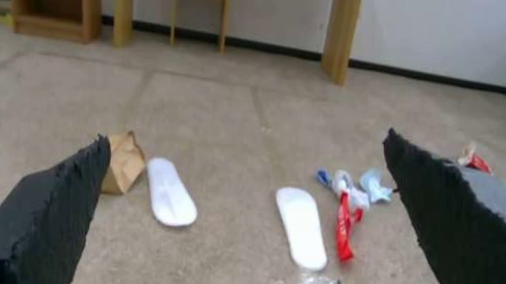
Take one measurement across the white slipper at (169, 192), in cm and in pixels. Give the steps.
Physical size ≈ 9.7 cm
Opposite edges: (151, 202), (183, 185)
Size in the image = √((183 − 151)² + (202 − 185)²) = 36 px
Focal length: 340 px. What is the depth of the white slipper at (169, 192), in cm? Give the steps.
Distance = focal length × physical size ÷ size in the image = 340 × 9.7 ÷ 36 = 91.6 cm
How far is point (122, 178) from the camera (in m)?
0.876
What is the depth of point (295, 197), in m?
0.950
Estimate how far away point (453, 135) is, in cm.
162.4
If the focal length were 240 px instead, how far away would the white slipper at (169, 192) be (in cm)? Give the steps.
Distance = focal length × physical size ÷ size in the image = 240 × 9.7 ÷ 36 = 64.7 cm
